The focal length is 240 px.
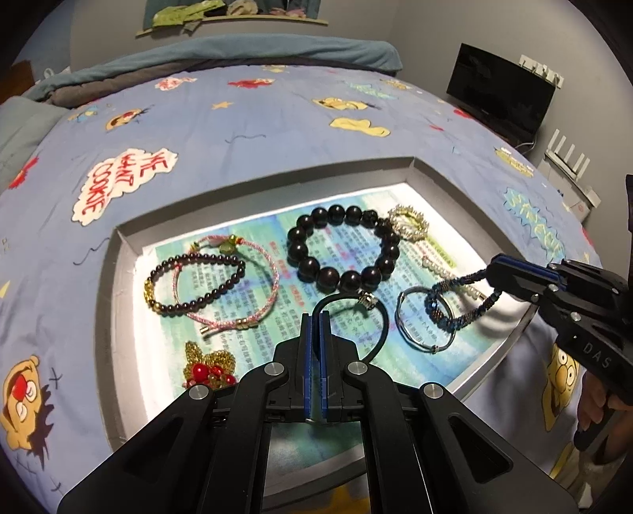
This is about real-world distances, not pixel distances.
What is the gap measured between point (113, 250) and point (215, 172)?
143 mm

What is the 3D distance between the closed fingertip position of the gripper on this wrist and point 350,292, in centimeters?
3.6

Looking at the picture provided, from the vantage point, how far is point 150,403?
0.322ft

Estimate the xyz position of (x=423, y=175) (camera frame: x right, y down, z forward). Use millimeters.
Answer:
(113, -91, 229)

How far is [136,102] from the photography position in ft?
1.350

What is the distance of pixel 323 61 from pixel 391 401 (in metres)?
1.179

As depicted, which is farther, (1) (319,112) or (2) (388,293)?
(1) (319,112)

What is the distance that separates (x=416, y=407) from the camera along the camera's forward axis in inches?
2.56

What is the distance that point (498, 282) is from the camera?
4.81 inches

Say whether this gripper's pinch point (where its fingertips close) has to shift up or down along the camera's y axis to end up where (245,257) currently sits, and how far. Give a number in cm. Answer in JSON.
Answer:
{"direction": "up", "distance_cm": 3.7}

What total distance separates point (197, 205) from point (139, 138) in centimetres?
28.3

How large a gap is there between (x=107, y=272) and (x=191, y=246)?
0.230 ft

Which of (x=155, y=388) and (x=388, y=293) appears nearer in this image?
(x=155, y=388)

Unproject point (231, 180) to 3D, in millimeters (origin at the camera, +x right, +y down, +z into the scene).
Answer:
(-87, -83, 229)

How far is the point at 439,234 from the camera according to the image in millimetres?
206

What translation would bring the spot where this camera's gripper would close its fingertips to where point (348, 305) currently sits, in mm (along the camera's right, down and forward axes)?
(21, -6, 25)

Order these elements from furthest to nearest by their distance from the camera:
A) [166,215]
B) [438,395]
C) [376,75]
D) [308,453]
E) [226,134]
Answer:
[376,75] > [226,134] > [166,215] > [308,453] > [438,395]

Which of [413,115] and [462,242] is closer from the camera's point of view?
[462,242]

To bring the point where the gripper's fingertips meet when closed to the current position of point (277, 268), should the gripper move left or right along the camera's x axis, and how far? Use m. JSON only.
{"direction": "left", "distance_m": 0.027}

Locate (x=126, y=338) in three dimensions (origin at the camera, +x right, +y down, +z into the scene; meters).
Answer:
(-0.121, 0.049, 0.114)

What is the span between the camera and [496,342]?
0.137 metres

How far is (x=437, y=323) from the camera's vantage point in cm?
15.1

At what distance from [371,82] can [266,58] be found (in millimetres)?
456

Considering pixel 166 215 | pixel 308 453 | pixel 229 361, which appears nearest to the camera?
pixel 308 453

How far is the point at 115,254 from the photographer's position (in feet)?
0.435

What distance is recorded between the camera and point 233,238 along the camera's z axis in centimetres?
16.8

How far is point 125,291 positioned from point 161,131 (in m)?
0.312
